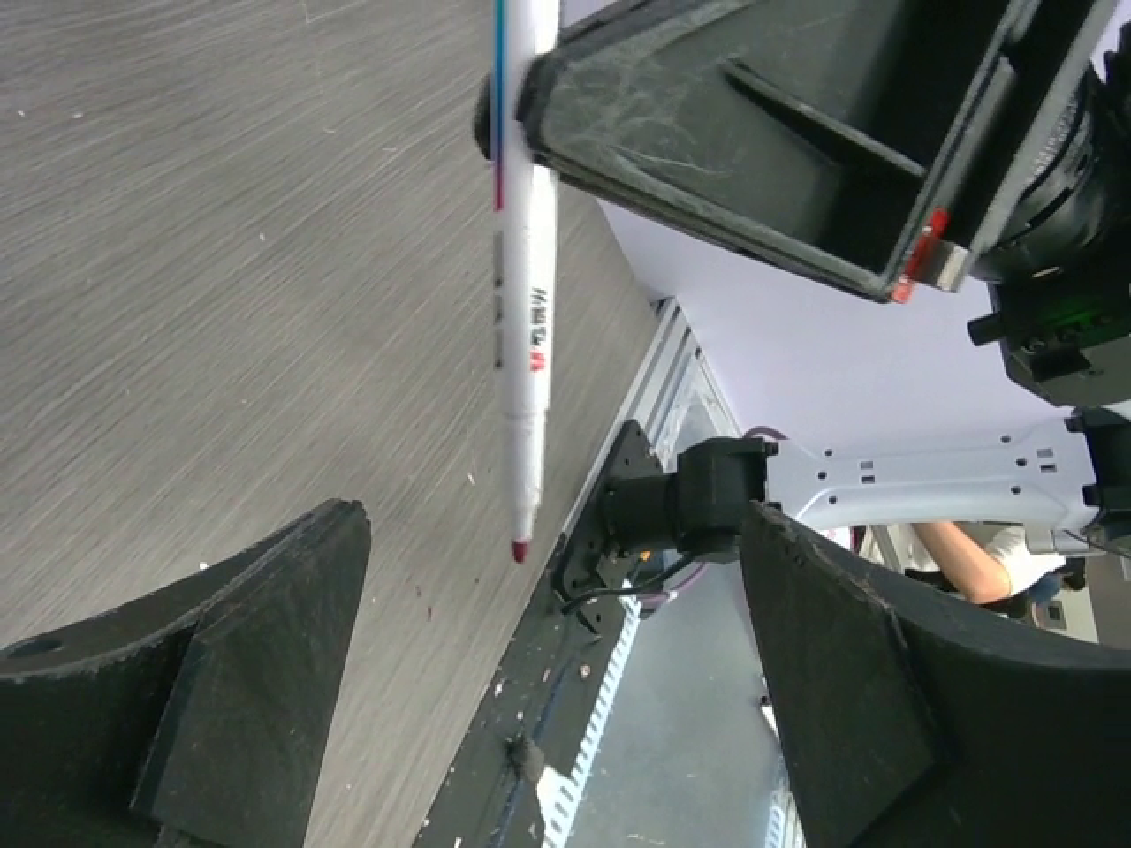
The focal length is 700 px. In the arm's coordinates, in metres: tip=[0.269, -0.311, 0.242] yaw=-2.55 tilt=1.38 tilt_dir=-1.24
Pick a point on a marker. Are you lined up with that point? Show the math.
Marker: pixel (516, 340)
Going straight down, the gripper lands at: (105, 598)
Offset right in the picture ≈ -0.036 m (as if seen from straight overhead; perspective puts the point's pixel right of the landing spot)
Offset up in the picture ≈ 0.020 m
Picture right, in the arm's axes = (cos(yaw), sin(yaw)) = (cos(-2.55), sin(-2.55)) = (-0.830, -0.558)
Picture up, in the arm's axes = (-sin(yaw), cos(yaw)) = (0.558, -0.830)
Move = offset right × picture right + offset up × picture up = -0.036 × (-0.830, -0.558) + 0.020 × (0.558, -0.830) = (0.041, 0.003) m
Goal = tip + move = (0.269, -0.311) + (0.041, 0.003) = (0.310, -0.308) m
Distance to move = √(0.041² + 0.003²) = 0.041 m
Lined up (within 0.02 m)? 0.041 ≥ 0.02, so no
